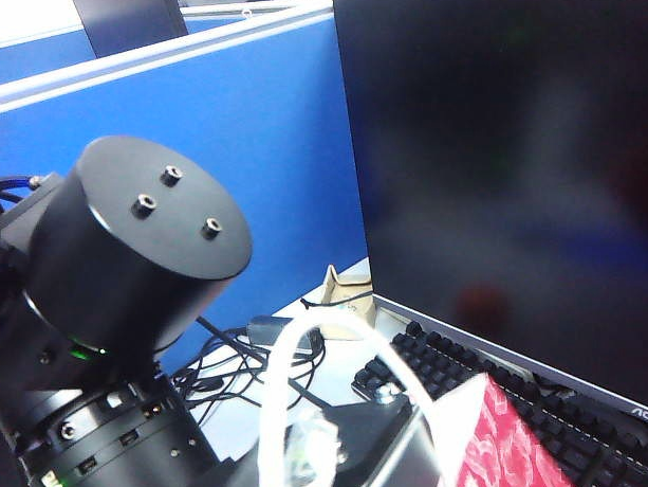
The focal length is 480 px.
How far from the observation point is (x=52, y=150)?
56.9 cm

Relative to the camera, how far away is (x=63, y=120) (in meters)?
0.57

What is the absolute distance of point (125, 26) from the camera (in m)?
1.02

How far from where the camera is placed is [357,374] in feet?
2.17

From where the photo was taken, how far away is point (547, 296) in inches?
17.09

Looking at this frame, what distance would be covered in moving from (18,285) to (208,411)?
582mm

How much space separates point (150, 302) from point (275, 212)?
0.65 metres

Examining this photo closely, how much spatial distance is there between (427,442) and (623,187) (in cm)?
28.4

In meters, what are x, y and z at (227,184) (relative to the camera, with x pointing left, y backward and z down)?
(0.144, -0.722, -0.088)

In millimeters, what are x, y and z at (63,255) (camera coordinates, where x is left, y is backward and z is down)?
(78, -145, 4)

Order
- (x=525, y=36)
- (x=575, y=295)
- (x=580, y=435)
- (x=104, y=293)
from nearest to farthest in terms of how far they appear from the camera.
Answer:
(x=104, y=293) → (x=525, y=36) → (x=575, y=295) → (x=580, y=435)

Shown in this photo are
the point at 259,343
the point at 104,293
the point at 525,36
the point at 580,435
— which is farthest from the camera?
the point at 259,343

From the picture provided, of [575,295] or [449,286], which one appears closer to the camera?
[575,295]

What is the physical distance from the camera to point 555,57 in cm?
33.3

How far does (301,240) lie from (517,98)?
52.5cm

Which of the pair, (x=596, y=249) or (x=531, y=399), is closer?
(x=596, y=249)

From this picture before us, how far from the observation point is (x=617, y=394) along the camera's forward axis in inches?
16.91

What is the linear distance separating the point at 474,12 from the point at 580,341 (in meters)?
0.29

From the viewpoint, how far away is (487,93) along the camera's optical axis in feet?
1.25

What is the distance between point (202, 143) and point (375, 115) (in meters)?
0.30

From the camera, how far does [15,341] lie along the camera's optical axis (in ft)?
0.52

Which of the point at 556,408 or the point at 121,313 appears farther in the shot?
the point at 556,408

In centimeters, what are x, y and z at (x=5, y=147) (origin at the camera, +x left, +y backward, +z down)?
(35.4, -53.9, -10.6)
